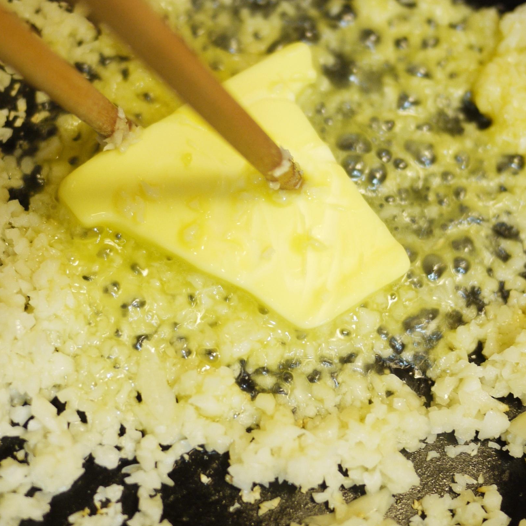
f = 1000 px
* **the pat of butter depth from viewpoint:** 18 cm.
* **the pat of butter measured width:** 5 cm.
